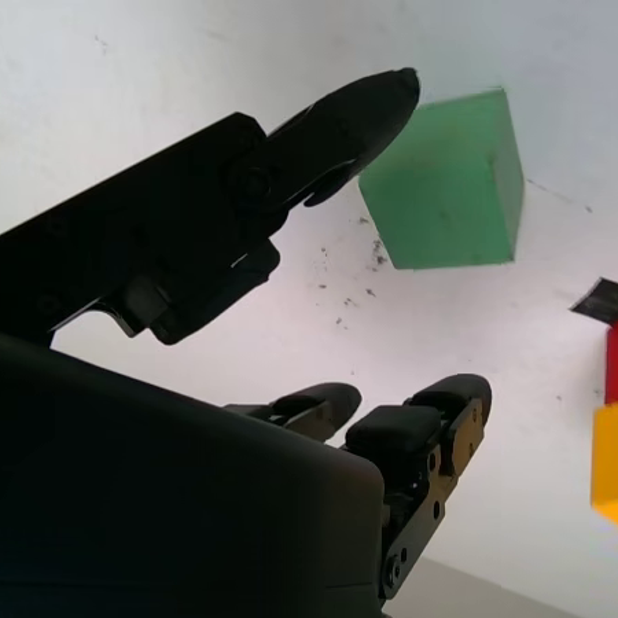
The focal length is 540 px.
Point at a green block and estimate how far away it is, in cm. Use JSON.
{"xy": [447, 177], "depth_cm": 18.5}
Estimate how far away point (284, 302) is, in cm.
36.3
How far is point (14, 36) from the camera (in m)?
0.26
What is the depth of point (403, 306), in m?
0.33
